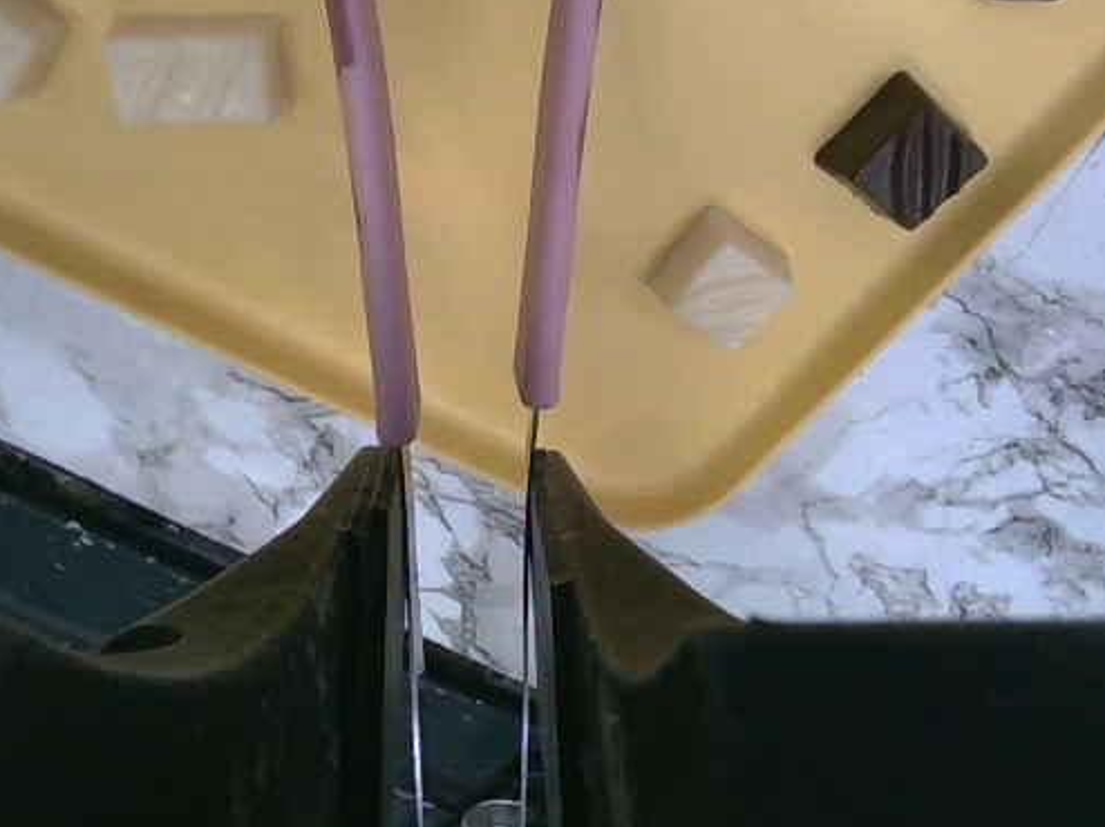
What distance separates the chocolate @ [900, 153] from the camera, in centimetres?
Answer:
19.2 centimetres or so.
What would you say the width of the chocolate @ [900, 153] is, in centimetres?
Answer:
Roughly 2.8 centimetres.
